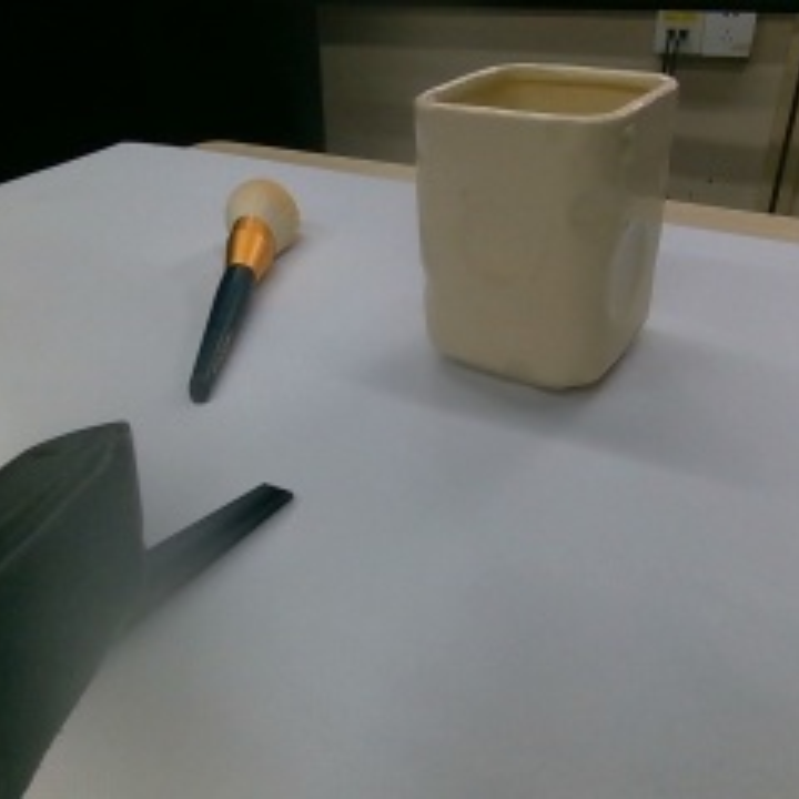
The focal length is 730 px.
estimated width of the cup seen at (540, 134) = 10cm
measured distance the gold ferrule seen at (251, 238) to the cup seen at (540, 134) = 21cm
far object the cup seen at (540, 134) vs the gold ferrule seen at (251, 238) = the gold ferrule
